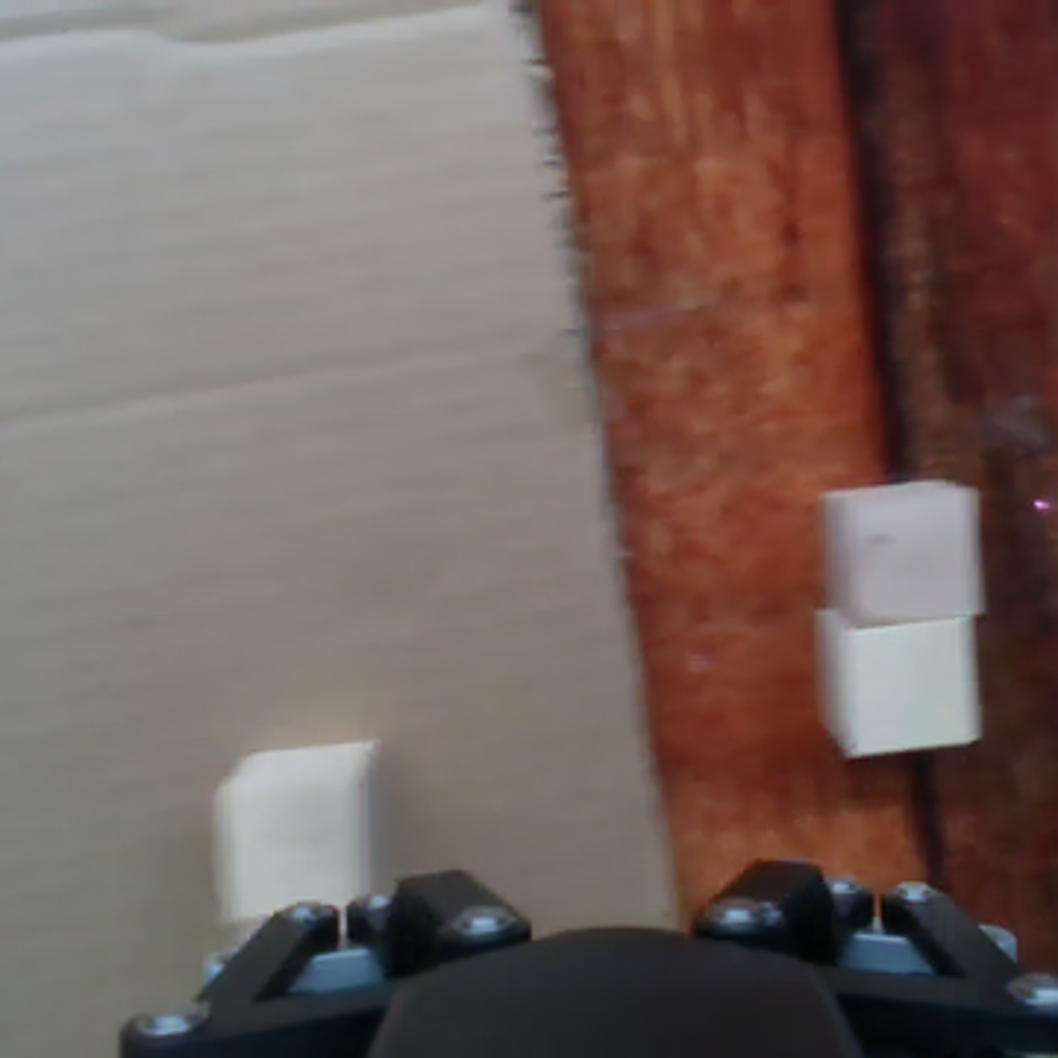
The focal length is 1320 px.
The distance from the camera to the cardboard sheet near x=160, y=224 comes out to two hundred seventy-two millimetres.
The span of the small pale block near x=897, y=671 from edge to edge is thirty-three millimetres.
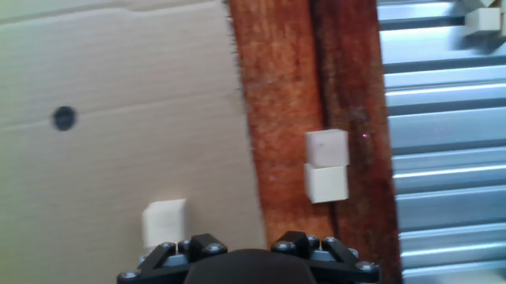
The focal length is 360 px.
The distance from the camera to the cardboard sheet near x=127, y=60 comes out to three hundred fifteen millimetres.
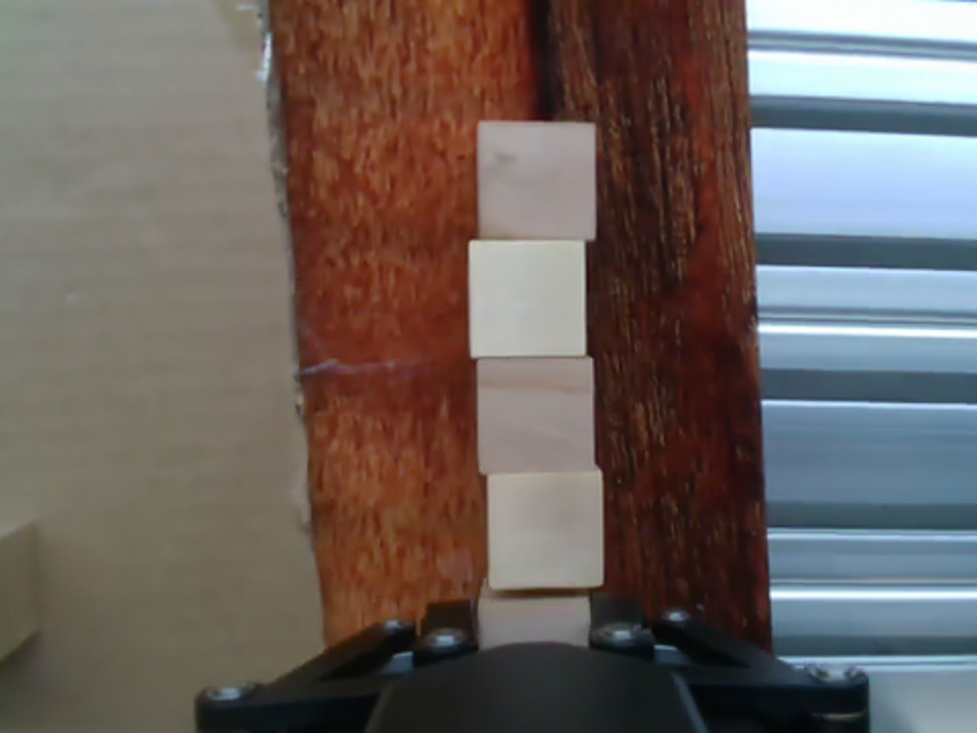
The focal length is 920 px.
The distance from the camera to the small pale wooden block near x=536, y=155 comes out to two hundred thirty-one millimetres.
